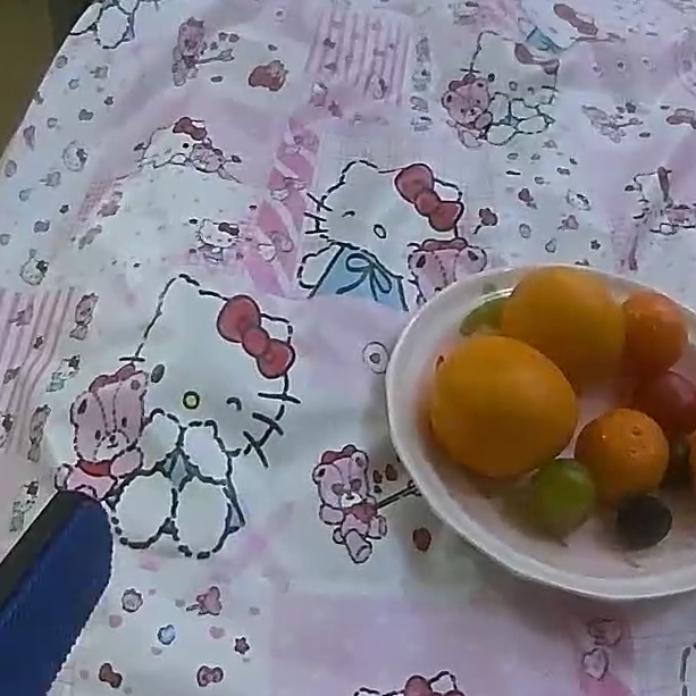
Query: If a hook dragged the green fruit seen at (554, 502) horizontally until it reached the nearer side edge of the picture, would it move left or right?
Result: right
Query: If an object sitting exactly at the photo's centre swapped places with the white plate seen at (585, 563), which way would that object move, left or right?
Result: right
